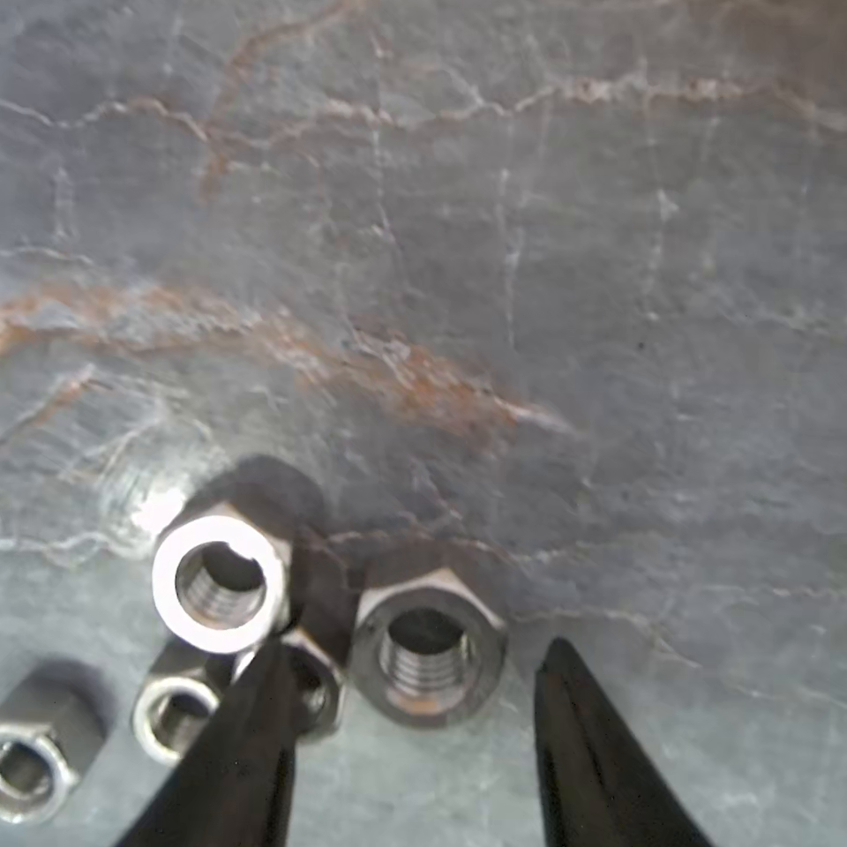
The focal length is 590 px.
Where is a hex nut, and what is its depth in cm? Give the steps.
Position in the image: (185, 684)
Edge pixels: (148, 755), (202, 651)
Apparent span = √((202 − 148)² + (755 − 651)²) = 117 px
Actual span ≈ 1.9 cm
Depth = focal length × actual span / apparent span = 590 × 1.9 / 117 = 9.6 cm
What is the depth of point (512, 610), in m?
0.102
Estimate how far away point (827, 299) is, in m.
0.093
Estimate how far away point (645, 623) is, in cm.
10.2
